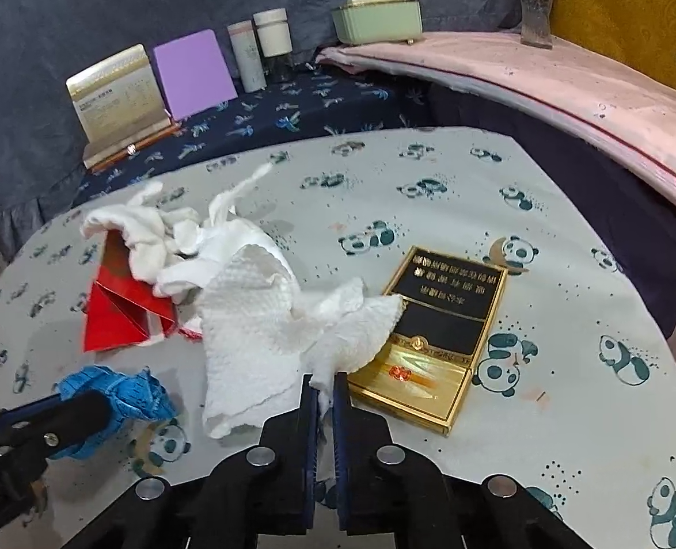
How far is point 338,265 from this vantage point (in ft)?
0.690

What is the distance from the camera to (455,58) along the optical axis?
17.56 inches

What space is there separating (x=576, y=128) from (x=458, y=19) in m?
0.815

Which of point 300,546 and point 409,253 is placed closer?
point 300,546

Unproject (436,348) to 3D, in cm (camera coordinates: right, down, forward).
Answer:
(4.1, 3.1, 14.4)

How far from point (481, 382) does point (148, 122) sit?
774 millimetres

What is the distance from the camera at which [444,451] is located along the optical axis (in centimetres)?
12.1

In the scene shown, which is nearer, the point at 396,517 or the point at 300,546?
the point at 396,517

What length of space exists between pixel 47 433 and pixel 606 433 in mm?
218

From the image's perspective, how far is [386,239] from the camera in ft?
0.725

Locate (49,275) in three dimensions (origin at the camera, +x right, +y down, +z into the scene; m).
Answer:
(-0.302, -0.005, 0.285)

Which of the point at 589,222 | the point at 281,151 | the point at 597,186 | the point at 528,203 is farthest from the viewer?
the point at 589,222

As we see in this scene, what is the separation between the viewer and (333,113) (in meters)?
0.585

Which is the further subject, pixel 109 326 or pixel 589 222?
pixel 589 222

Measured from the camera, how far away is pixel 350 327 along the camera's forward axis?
143 mm

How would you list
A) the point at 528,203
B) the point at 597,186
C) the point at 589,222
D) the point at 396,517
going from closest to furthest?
1. the point at 396,517
2. the point at 528,203
3. the point at 597,186
4. the point at 589,222

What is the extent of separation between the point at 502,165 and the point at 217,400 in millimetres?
283

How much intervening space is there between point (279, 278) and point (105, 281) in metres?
0.101

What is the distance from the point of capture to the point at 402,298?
16.8 cm

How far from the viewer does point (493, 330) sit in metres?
0.158

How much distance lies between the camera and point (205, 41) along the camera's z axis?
0.702m

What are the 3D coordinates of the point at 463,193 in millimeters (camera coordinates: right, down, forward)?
(92, -60, 247)

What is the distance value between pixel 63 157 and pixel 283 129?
0.577m
